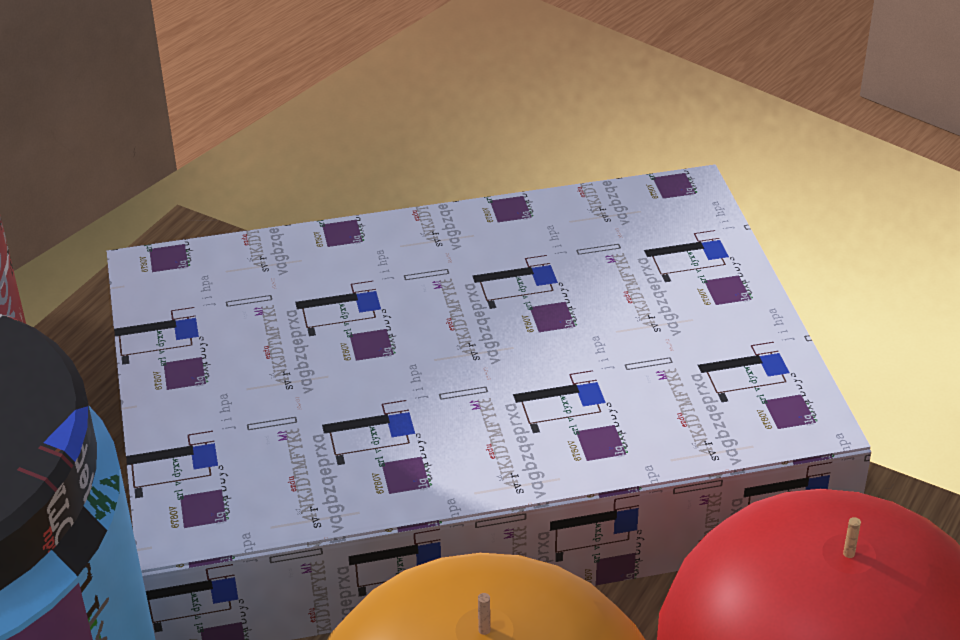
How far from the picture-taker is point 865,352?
0.546 meters

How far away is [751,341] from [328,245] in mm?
130

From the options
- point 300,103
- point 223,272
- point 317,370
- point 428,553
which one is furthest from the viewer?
point 300,103

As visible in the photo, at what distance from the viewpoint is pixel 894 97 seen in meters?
2.251

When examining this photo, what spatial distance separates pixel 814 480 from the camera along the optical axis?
1.533 feet

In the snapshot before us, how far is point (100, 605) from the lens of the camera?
0.338 metres

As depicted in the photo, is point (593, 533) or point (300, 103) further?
point (300, 103)

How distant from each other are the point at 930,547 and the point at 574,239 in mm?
176

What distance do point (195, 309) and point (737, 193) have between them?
0.660 ft

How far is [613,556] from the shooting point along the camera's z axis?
47.0 centimetres

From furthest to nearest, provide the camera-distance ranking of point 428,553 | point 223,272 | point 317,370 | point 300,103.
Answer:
point 300,103 → point 223,272 → point 317,370 → point 428,553

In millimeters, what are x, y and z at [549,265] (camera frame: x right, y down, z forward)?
(21, -16, 524)

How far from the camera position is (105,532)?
335 mm

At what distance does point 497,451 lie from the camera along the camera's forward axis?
1.527ft

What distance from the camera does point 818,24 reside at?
7.964 feet

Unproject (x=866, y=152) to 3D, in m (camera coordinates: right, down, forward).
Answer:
(0.137, -0.059, 0.627)

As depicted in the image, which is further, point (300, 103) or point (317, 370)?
point (300, 103)

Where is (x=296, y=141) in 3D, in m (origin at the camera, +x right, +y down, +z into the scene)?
(-0.066, -0.064, 0.636)

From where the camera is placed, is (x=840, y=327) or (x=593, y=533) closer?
(x=593, y=533)

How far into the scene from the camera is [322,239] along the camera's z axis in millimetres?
535

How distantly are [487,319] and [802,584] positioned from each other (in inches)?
6.04

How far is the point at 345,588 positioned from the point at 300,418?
1.95 inches

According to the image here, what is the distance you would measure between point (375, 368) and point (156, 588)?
90 millimetres
